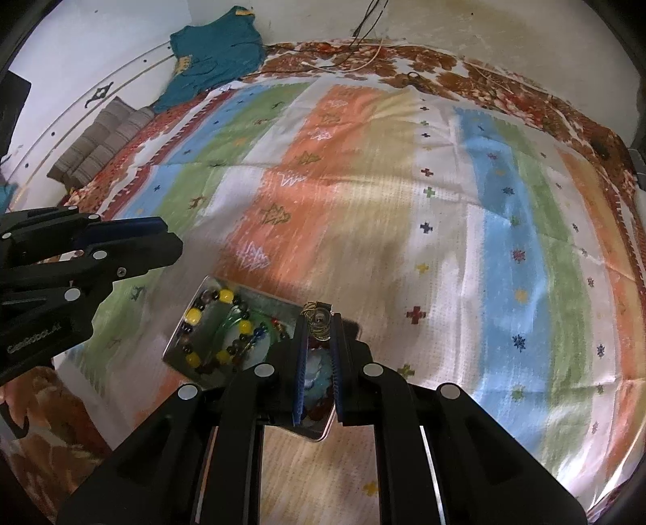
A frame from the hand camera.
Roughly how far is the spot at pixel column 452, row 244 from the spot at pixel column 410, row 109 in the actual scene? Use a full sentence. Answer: The straight-line distance between the spot at pixel column 452, row 244 and the spot at pixel column 410, row 109 is 35.1 cm.
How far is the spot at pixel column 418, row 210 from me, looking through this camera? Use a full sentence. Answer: The camera depth at the spot at pixel column 418, row 210 is 29.7 cm.
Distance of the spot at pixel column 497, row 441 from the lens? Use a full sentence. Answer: The spot at pixel column 497, row 441 is at a depth of 4.2 cm.
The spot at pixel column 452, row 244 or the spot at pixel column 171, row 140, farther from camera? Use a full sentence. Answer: Depth comparison of the spot at pixel column 452, row 244 and the spot at pixel column 171, row 140: the farther is the spot at pixel column 171, row 140.
